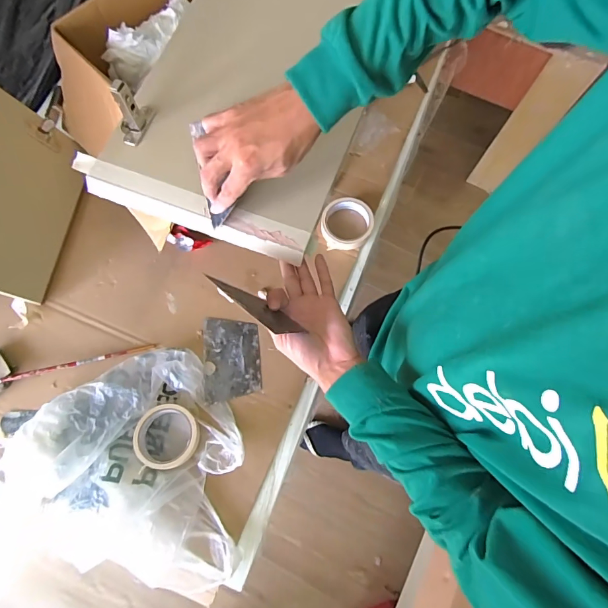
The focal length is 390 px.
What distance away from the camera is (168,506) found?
57.2 centimetres

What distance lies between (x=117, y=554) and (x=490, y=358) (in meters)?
0.566

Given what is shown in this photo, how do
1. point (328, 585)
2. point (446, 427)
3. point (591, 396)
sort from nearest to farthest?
point (591, 396) < point (446, 427) < point (328, 585)

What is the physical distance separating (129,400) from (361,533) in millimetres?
1010

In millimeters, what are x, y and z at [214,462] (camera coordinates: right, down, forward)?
(-137, 243, 589)

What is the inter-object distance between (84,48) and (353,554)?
1.452 m

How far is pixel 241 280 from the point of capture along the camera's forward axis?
0.695 m

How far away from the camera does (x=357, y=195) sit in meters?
0.745

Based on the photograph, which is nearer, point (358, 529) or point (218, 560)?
point (218, 560)

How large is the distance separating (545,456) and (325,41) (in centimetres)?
39.5

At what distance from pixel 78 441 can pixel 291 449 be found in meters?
0.323

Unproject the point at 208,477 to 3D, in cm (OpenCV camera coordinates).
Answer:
(-14.9, 27.0, 60.0)

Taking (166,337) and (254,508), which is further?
(166,337)

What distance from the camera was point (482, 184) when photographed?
1.534 m

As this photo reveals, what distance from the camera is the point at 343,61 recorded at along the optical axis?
1.176ft

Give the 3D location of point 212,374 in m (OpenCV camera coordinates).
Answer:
(-0.154, 0.118, 0.648)

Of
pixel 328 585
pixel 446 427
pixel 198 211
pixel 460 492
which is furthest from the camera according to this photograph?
pixel 328 585

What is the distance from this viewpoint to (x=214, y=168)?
407 mm

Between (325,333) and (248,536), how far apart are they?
0.361 metres

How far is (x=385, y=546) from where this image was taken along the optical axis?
4.115ft

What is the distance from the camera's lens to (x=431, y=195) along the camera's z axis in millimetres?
1626

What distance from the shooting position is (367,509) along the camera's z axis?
51.40 inches
